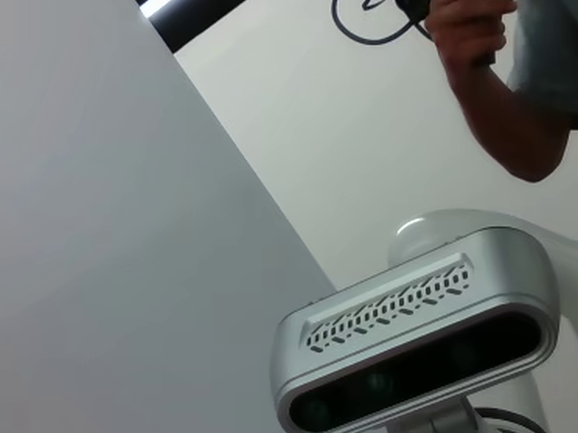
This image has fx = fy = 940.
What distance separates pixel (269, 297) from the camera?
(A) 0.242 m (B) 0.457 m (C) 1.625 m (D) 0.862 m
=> (D) 0.862 m
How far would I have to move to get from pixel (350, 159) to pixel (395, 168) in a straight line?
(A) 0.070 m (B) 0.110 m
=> (B) 0.110 m
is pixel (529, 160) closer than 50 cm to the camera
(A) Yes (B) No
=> (B) No
